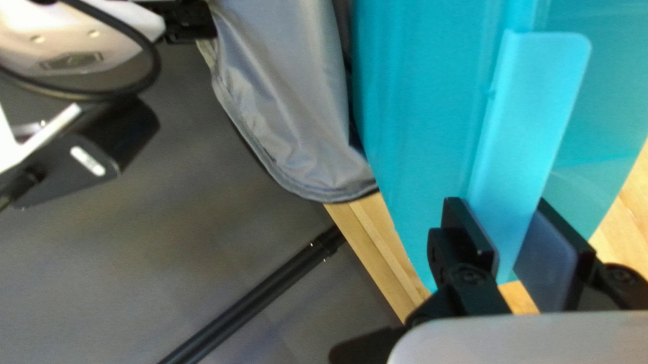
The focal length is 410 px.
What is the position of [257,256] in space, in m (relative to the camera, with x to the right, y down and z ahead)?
(-0.127, 0.143, 0.784)

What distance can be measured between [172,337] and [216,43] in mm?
546

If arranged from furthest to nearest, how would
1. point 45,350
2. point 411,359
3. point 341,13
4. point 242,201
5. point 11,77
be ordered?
point 242,201
point 45,350
point 341,13
point 11,77
point 411,359

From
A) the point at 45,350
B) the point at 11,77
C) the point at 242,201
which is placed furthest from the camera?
the point at 242,201

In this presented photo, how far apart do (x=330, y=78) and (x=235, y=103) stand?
0.08m

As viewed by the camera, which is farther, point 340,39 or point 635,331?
point 340,39

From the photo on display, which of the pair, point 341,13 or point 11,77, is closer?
point 11,77

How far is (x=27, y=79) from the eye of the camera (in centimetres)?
21.1

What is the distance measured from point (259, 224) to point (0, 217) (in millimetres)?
411

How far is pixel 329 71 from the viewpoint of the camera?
30.1cm

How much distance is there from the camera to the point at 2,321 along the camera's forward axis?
0.62m

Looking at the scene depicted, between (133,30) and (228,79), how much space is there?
88mm

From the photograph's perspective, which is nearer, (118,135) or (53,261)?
(118,135)

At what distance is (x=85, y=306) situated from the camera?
663 mm

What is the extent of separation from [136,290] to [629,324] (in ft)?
2.43

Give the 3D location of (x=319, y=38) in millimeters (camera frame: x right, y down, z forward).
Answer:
(-3, -102, 291)

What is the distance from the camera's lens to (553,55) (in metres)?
0.10

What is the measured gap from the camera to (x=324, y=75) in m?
0.30

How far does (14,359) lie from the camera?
613mm

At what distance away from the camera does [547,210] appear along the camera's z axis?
5.26 inches

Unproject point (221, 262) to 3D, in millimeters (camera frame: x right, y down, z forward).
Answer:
(-189, 150, 758)

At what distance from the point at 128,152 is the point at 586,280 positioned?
20.6cm

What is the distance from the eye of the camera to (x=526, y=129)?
0.12 metres
